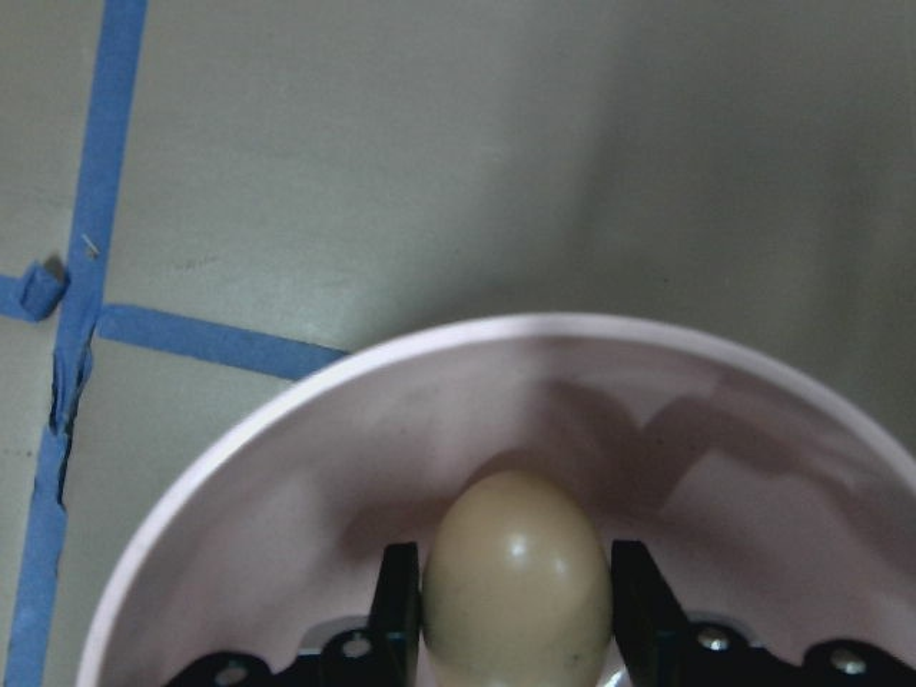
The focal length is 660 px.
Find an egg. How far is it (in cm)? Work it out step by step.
Pixel: (517, 578)
Edge pixels: (422, 578), (608, 578)
Size in pixels = 608 − 422 = 186 px
Real size ≈ 4.1 cm
Depth = focal length × real size / size in pixels = 660 × 4.1 / 186 = 14.5 cm
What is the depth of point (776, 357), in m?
0.168
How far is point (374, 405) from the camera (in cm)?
14.1
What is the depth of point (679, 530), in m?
0.163
